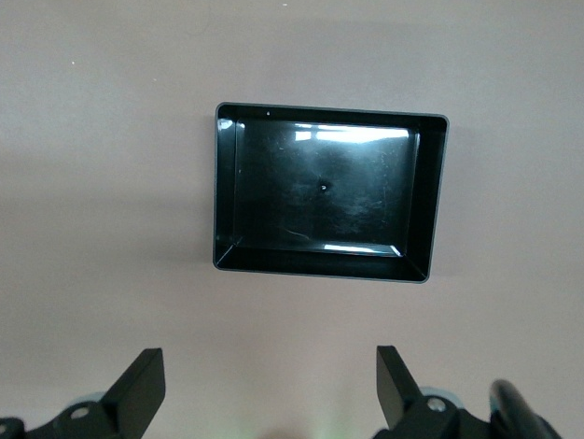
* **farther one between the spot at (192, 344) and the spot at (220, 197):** The spot at (192, 344)
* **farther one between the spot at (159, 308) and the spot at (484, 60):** The spot at (159, 308)
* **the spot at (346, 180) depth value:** 61.0 cm
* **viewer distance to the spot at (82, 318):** 68.4 cm
